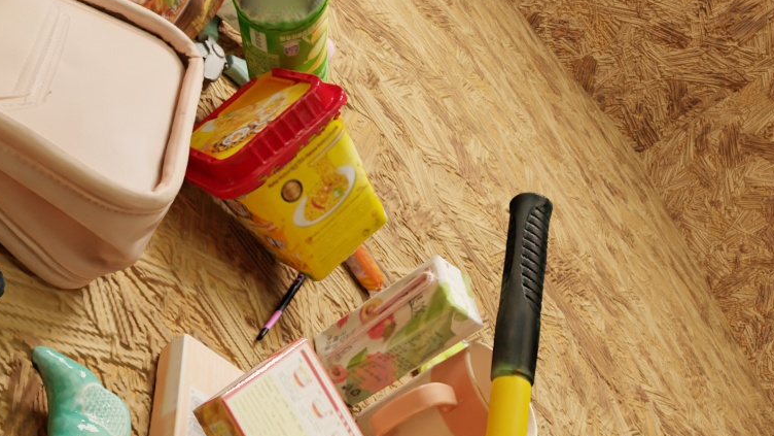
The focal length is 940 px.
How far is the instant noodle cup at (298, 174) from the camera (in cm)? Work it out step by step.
Edges: (228, 97), (363, 243)
Physical size ≈ 14.5 cm
Size in the image = √((363 − 228)² + (243 − 97)²) = 199 px
Distance from the camera = focal length × physical size / size in the image = 940 × 14.5 / 199 = 68.5 cm
